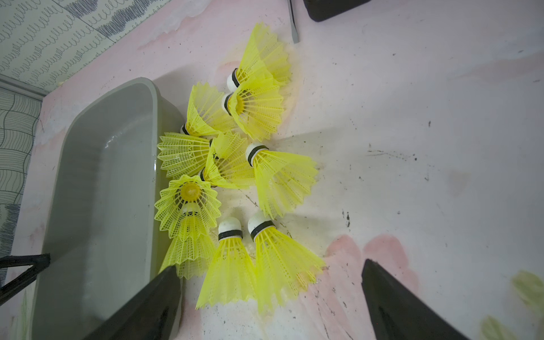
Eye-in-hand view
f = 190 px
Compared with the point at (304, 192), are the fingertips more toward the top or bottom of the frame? Bottom.
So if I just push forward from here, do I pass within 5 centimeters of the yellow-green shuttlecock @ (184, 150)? Nope.
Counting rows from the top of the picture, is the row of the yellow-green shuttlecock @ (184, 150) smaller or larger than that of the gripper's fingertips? Smaller.
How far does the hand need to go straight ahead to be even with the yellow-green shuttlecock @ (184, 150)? 14.5 centimeters.
